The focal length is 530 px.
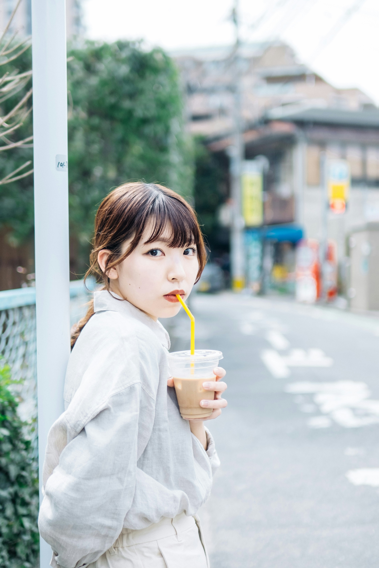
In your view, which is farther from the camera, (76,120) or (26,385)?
(76,120)

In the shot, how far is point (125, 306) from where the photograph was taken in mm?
1293

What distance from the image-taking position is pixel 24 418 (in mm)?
2791

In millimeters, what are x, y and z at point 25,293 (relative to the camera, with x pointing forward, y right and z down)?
(2648, -825, 47)

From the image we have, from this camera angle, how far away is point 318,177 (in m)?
24.7

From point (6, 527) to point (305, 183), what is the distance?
78.7 ft

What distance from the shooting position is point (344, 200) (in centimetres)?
1734

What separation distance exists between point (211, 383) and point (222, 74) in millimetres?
24437

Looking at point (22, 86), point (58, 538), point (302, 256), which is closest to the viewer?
point (58, 538)

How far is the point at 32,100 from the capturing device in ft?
4.70

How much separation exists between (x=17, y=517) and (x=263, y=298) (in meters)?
19.7

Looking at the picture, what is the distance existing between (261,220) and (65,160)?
78.8 ft

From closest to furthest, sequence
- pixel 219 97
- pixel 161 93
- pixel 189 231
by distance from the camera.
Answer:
pixel 189 231
pixel 161 93
pixel 219 97

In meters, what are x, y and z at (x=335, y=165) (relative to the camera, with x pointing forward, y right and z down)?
(17.02, 4.72, -3.84)

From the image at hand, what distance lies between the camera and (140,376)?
3.70 feet

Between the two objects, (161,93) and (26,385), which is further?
(161,93)

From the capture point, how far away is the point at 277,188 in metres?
26.1

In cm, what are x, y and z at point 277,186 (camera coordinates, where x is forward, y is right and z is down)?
(2616, 440, -486)

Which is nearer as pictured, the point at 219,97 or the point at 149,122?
the point at 149,122

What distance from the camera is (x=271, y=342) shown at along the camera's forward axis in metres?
9.40

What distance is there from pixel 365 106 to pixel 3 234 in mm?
28731

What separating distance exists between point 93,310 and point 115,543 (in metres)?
0.57

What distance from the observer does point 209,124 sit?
33.1 m
